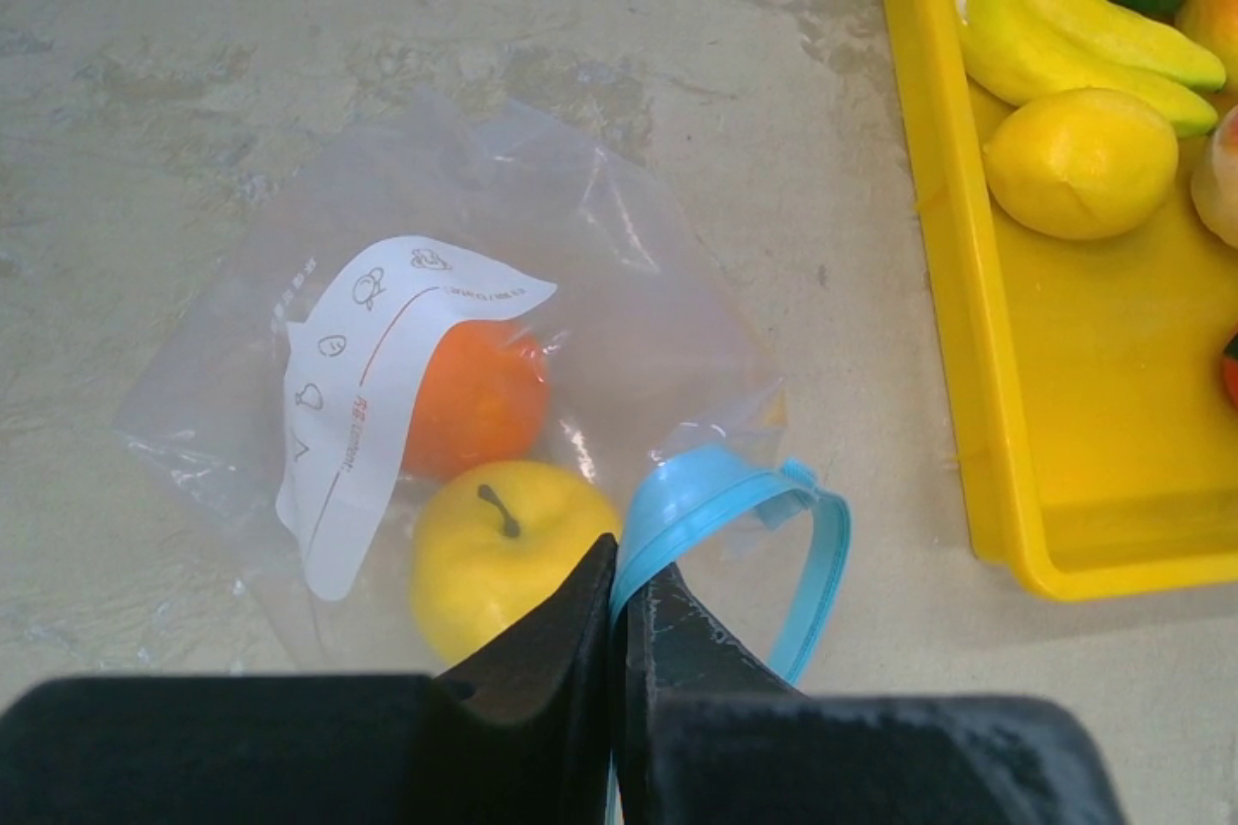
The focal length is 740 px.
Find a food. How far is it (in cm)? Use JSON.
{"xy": [511, 525], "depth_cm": 23.8}
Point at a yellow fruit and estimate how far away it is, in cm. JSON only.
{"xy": [1082, 146], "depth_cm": 32.6}
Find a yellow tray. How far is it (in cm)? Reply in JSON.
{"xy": [1133, 494], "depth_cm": 36.1}
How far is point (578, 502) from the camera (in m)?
0.249
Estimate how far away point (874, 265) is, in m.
0.364
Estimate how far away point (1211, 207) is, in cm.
35.7
